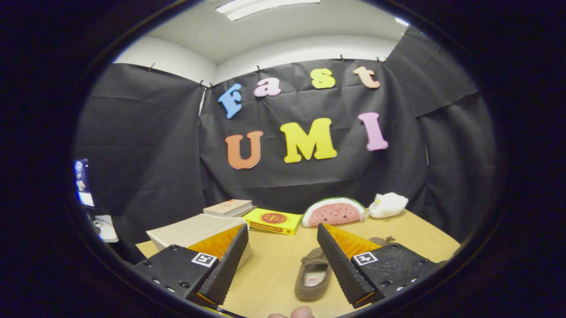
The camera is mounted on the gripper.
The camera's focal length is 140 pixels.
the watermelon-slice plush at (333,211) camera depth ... 57.2 cm
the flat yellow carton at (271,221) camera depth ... 60.2 cm
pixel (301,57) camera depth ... 99.9 cm
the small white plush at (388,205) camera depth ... 49.8 cm
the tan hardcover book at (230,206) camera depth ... 72.5 cm
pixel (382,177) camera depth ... 80.6 cm
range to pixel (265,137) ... 103.6 cm
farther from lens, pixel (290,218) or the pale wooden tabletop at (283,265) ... Pixel (290,218)
